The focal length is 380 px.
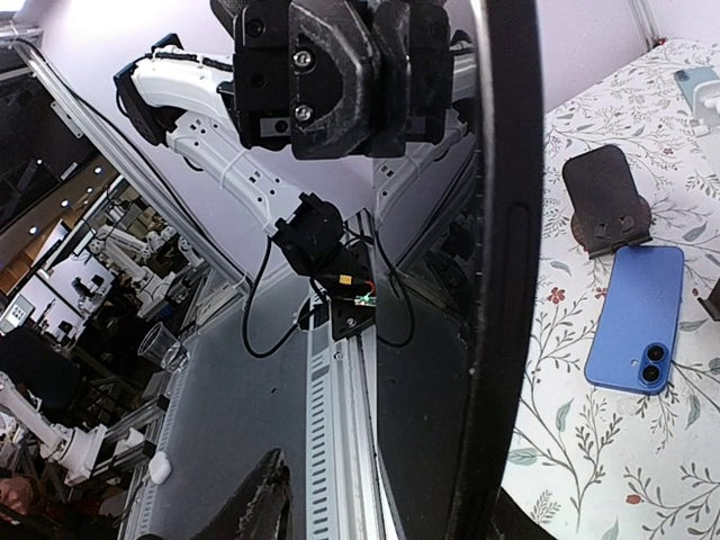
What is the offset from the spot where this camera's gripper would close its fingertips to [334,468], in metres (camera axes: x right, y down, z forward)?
(-0.029, 0.150, 0.256)

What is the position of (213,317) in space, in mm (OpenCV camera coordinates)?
(-339, 114, 826)

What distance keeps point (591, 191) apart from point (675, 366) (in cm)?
17.8

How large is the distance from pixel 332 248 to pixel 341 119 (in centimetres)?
40.8

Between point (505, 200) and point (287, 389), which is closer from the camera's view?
point (505, 200)

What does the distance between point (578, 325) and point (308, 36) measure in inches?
12.19

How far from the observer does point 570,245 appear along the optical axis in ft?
1.20

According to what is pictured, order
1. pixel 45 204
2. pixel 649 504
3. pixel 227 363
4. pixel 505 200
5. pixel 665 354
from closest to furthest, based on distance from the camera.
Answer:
pixel 505 200
pixel 649 504
pixel 665 354
pixel 227 363
pixel 45 204

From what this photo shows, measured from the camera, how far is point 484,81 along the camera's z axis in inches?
1.37

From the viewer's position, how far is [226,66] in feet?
0.98

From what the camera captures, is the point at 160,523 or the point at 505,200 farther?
the point at 160,523

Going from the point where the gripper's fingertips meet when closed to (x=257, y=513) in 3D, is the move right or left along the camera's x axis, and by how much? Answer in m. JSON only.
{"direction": "left", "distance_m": 0.022}

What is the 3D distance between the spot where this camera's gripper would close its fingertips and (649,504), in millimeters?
225

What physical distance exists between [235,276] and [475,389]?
774 mm

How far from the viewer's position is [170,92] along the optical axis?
0.34m

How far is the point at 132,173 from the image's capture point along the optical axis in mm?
631

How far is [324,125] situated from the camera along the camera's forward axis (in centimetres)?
11.8

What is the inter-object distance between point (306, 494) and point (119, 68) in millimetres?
744

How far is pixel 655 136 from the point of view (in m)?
0.38

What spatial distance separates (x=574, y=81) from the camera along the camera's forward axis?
24.30 inches

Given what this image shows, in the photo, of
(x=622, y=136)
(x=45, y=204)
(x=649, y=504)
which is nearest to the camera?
(x=649, y=504)

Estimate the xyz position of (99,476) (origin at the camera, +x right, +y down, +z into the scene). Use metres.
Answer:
(-0.577, 0.459, 0.619)

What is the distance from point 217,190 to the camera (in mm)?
684

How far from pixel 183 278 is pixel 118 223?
0.39 m

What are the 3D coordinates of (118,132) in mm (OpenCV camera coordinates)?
(-467, -260, 603)

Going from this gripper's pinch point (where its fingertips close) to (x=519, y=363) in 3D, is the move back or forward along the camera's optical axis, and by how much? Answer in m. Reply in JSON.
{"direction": "back", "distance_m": 0.051}

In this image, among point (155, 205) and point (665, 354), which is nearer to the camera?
point (665, 354)
